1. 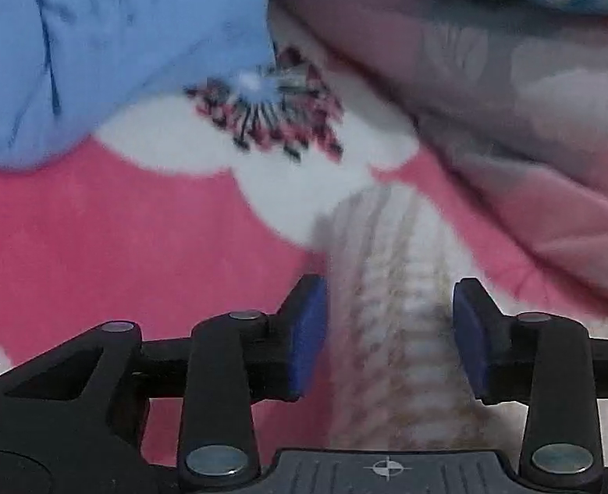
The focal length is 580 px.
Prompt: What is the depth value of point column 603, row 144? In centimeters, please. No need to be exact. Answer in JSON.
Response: {"result_cm": 34}

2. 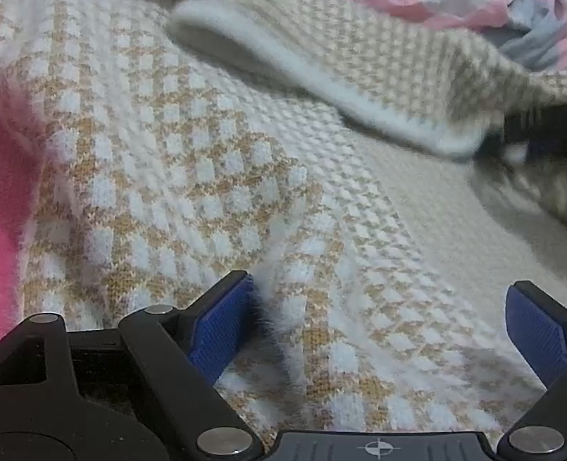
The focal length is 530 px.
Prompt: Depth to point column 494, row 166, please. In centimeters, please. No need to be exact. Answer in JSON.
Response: {"result_cm": 37}

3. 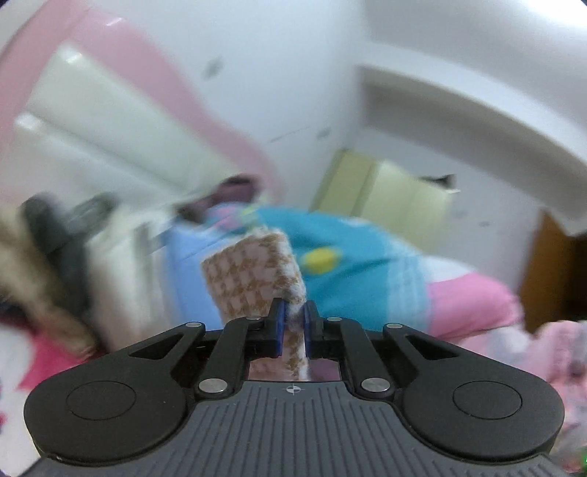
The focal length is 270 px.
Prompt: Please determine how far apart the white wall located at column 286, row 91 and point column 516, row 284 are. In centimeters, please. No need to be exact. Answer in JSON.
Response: {"result_cm": 253}

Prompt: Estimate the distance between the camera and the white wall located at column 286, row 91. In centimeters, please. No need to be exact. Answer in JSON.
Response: {"result_cm": 129}

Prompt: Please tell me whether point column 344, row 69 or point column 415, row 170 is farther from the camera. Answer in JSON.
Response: {"result": "point column 415, row 170"}

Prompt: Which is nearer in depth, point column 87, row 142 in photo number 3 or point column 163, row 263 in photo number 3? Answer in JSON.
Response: {"result": "point column 163, row 263 in photo number 3"}

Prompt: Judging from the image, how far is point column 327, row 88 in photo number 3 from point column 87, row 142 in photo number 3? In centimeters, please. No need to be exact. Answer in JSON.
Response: {"result_cm": 153}

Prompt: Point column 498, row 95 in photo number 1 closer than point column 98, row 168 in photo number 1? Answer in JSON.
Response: {"result": false}

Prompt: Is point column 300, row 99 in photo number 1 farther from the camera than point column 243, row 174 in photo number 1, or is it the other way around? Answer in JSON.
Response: {"result": "point column 300, row 99 in photo number 1"}

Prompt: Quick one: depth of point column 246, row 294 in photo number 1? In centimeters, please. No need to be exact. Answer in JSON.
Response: {"result_cm": 21}

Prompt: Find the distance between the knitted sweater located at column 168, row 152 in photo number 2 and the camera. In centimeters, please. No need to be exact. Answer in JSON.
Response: {"result_cm": 19}

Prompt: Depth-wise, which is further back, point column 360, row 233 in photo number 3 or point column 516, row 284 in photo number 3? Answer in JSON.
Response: {"result": "point column 516, row 284 in photo number 3"}

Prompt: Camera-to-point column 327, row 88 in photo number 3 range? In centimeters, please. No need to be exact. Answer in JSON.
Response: {"result_cm": 162}

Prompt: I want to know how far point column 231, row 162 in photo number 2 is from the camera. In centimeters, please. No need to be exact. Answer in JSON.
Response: {"result_cm": 19}

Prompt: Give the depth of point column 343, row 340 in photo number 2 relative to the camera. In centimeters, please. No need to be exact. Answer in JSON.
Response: {"result_cm": 12}

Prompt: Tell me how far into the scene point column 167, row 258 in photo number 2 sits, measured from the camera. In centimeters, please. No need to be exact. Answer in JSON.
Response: {"result_cm": 15}

